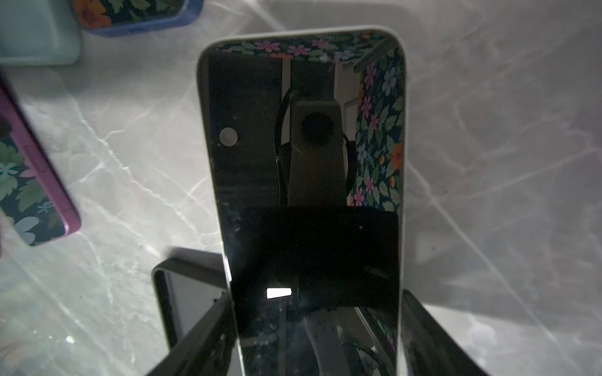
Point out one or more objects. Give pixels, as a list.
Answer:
- phone [303,163]

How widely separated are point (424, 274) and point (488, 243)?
2.7 centimetres

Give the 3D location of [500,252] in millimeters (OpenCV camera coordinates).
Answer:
(73, 26, 83)

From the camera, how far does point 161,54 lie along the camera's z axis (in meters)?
0.10

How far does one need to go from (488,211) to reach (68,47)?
0.21 m

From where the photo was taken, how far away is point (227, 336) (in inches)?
2.84

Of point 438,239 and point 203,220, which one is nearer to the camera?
point 438,239

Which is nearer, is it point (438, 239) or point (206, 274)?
point (438, 239)

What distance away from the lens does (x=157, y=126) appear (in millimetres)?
113

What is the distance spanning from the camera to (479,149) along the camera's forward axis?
0.08m

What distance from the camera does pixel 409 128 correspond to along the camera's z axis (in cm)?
8.0

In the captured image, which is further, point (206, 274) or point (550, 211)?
point (206, 274)

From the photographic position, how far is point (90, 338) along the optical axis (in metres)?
0.20

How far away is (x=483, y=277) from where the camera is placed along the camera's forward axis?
0.09m

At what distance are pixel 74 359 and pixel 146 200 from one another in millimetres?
236

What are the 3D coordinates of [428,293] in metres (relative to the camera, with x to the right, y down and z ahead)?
(0.052, 0.047, 0.095)

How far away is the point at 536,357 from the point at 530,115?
0.10 metres

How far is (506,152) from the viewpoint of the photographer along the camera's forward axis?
74 mm
